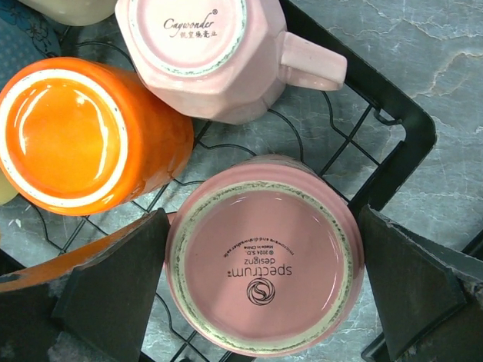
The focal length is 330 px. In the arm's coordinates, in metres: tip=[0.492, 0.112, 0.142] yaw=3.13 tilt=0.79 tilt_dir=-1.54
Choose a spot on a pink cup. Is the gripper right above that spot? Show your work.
Pink cup: pixel (264, 266)
Going straight down, the gripper lands at: (263, 216)
Offset right in the image ≈ 0.001 m
Offset up in the image ≈ -0.016 m
Image right, in the arm's axes = (cos(yaw), sin(yaw)) = (cos(3.13), sin(3.13)) = (-1.000, 0.012)
Image up, in the arm's axes = (-sin(yaw), cos(yaw)) = (-0.012, -1.000)
Move = offset right × image right + offset up × image up = 0.001 × (-1.000, 0.012) + (-0.016) × (-0.012, -1.000) = (-0.001, 0.016) m
New position = tip + move = (0.492, 0.112) + (-0.001, 0.016) = (0.491, 0.128) m
Length of the move = √((-0.001)² + 0.016²) = 0.016 m
Lined up (within 0.02 m)? 0.016 < 0.02, so yes
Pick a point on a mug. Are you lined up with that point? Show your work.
Mug: pixel (217, 54)
Going straight down, the gripper lands at: (263, 216)
Offset right in the image ≈ -0.018 m
Offset up in the image ≈ 0.068 m
Image right, in the arm's axes = (cos(yaw), sin(yaw)) = (cos(3.13), sin(3.13)) = (-1.000, 0.012)
Image up, in the arm's axes = (-sin(yaw), cos(yaw)) = (-0.012, -1.000)
Move = offset right × image right + offset up × image up = -0.018 × (-1.000, 0.012) + 0.068 × (-0.012, -1.000) = (0.017, -0.068) m
New position = tip + move = (0.492, 0.112) + (0.017, -0.068) = (0.509, 0.044) m
Length of the move = √(0.017² + (-0.068)²) = 0.070 m
Lined up (within 0.02 m)? 0.070 ≥ 0.02, so no
